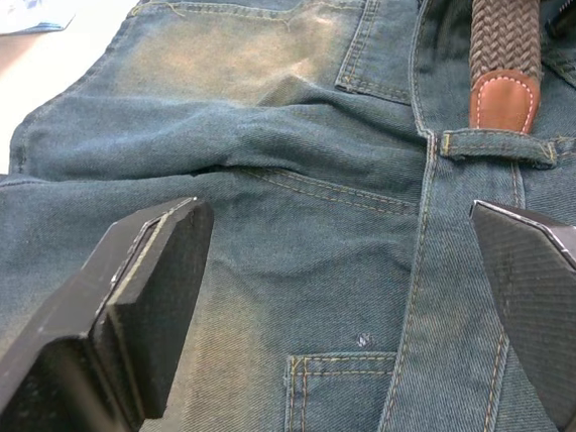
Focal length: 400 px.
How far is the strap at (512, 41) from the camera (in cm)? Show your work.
Physical span ≈ 3.0 cm
Edges: (471, 41), (539, 42)
Apparent span = √((539 - 471)² + (42 - 41)²) = 68 px
Distance = focal length · physical span / apparent span = 400 · 3.0 / 68 = 17.6 cm
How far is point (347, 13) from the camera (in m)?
0.26
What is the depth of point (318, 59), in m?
0.24
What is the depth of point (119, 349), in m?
0.06
